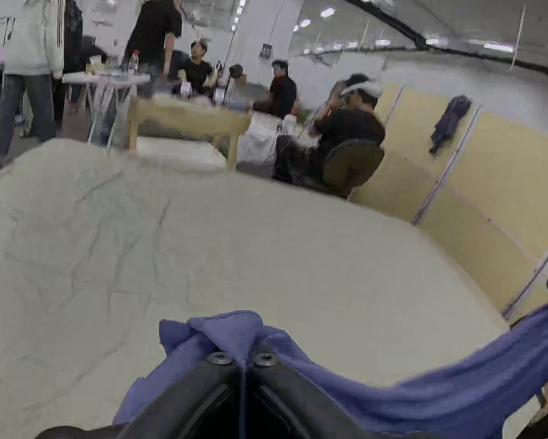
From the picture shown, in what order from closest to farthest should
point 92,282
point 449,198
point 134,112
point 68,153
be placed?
point 92,282 → point 68,153 → point 134,112 → point 449,198

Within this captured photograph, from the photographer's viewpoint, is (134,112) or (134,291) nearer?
(134,291)

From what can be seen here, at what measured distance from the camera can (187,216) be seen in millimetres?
699

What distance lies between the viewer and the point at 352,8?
5702mm

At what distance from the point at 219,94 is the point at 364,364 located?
2.928 meters

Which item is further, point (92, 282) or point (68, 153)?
point (68, 153)

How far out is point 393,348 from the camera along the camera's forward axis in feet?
1.761

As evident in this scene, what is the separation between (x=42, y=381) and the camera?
223mm

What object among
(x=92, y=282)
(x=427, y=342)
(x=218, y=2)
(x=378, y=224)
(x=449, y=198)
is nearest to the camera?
(x=92, y=282)

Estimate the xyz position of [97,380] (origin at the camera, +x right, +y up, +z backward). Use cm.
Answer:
(-24.9, -23.4, -27.2)

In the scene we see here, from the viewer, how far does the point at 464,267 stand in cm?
141.0

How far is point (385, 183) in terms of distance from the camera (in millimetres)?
2319

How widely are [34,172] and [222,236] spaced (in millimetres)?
661

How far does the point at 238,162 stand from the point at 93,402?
1999 millimetres

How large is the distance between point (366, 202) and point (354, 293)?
2.029 m

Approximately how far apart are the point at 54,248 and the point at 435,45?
8.930m

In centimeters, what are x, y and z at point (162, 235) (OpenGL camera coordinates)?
(-26.9, -3.8, -59.7)

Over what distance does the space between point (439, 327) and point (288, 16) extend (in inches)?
277.97

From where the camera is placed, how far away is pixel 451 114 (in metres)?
1.616

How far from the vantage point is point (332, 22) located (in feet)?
19.395

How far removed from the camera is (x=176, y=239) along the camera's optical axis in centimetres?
60.5

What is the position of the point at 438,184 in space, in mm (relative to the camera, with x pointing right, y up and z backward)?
(1259, 272, -1759)

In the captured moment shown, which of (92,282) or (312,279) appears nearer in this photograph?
(92,282)
